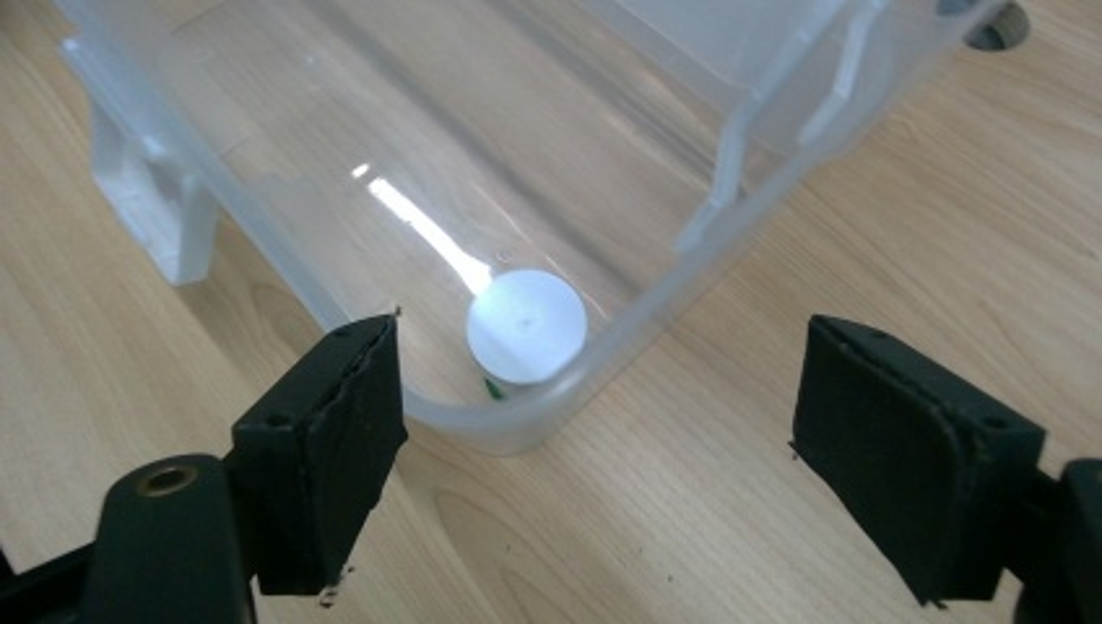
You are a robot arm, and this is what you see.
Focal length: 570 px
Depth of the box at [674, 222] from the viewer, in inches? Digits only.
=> 10.4
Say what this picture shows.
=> A black two-fingered gripper is positioned over the corner of a transparent plastic bin that holds a round white object, on a wood-grain surface.
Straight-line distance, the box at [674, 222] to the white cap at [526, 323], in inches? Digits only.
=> 4.4
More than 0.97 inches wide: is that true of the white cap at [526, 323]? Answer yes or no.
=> yes
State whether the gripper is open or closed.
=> It is open.
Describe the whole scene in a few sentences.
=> A clear plastic container sits on a light wood-grain surface, with a round white object lying inside it near one corner. Two black gripper fingers reach in from the lower left and lower right of the view. Part of a dark round object is visible at the top right.
